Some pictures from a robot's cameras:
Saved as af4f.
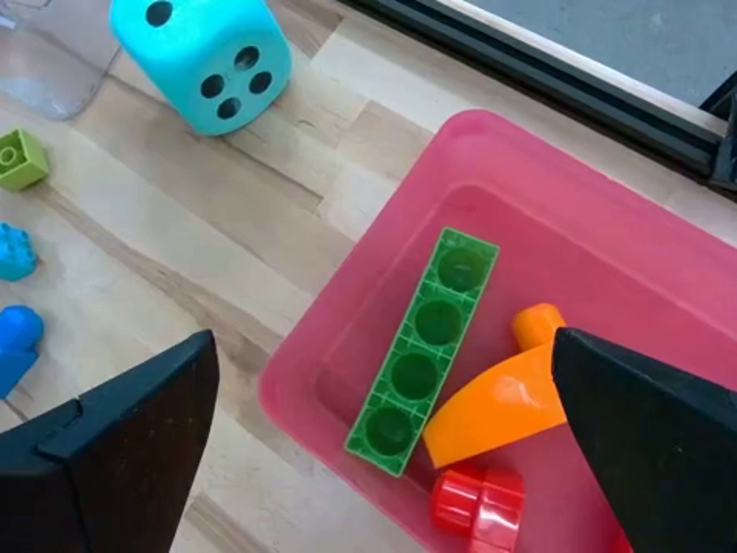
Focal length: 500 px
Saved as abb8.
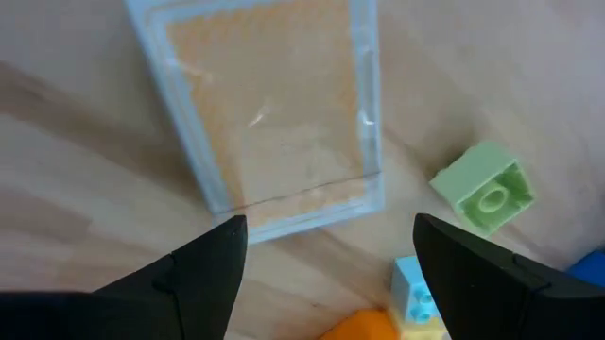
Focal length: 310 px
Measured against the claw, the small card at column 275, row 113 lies left.
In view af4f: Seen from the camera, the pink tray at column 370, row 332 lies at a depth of 303 mm.
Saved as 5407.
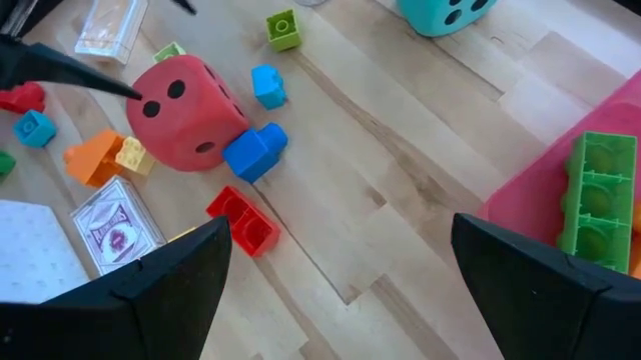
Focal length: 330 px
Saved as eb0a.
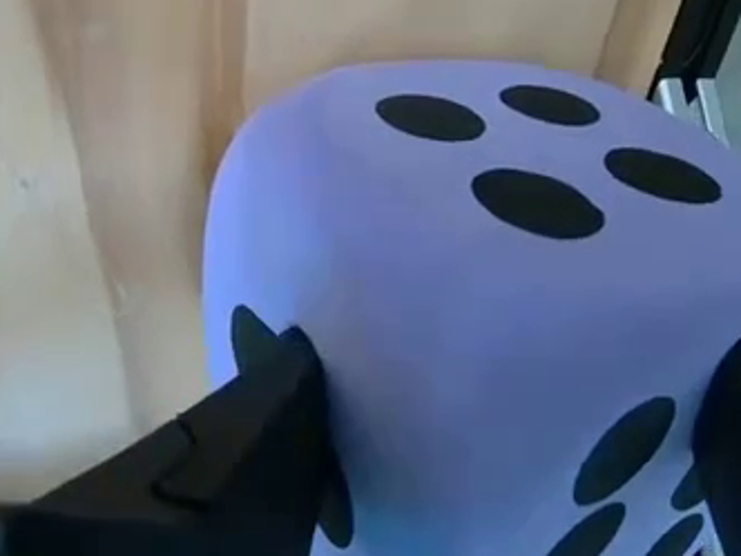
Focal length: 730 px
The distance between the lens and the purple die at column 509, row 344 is 74 mm.
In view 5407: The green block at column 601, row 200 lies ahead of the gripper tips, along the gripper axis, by 117 mm.
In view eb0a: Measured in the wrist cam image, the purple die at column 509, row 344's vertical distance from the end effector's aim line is 19 mm up.
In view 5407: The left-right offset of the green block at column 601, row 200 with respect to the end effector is 193 mm to the right.
